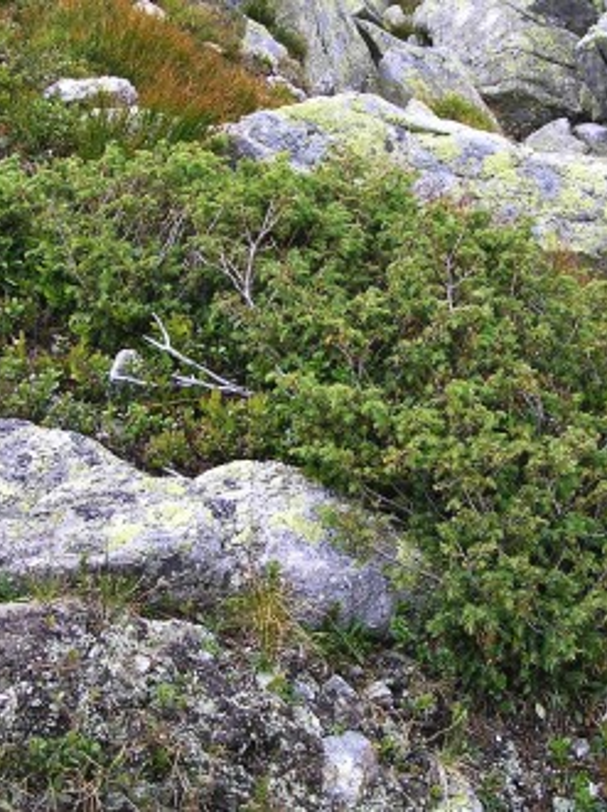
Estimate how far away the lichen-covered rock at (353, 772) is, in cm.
421.7
